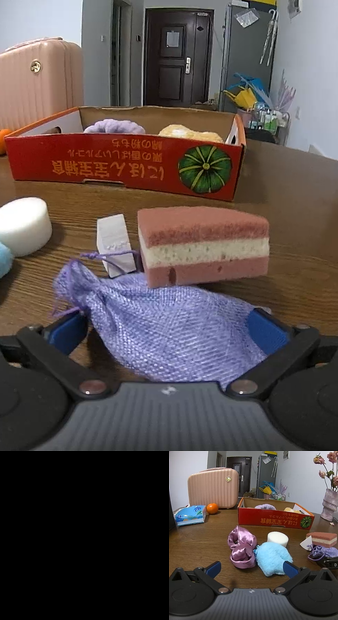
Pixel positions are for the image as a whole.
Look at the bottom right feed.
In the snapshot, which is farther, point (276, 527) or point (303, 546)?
point (276, 527)

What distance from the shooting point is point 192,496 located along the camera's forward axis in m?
0.455

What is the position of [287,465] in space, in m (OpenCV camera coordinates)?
(0.764, -1.553, 1.646)

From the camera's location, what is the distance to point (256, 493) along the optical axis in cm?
303.2

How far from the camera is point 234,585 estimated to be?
0.549 feet

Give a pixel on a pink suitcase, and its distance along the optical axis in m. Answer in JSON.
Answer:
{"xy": [214, 490], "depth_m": 0.458}

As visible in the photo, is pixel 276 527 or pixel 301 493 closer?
pixel 276 527

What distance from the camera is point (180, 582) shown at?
53mm

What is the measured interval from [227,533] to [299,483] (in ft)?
5.201

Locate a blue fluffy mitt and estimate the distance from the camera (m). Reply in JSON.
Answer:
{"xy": [272, 557], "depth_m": 0.191}

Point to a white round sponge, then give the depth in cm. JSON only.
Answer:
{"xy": [277, 538], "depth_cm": 25.5}

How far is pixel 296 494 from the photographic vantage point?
4.816ft

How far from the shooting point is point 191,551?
0.750 feet

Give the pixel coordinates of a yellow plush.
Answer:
(292, 510)

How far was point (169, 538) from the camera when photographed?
0.268 m

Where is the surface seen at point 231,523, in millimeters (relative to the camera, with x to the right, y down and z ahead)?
(-90, -48, 385)

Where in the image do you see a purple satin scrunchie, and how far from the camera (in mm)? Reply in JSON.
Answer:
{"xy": [242, 548], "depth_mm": 174}

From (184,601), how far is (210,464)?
3.212 meters

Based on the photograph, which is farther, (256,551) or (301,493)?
(301,493)

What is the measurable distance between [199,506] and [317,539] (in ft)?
1.618

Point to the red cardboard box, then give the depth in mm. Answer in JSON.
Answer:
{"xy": [273, 520], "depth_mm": 369}

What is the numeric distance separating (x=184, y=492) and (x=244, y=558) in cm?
317.6

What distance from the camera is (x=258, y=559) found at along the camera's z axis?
0.198 metres
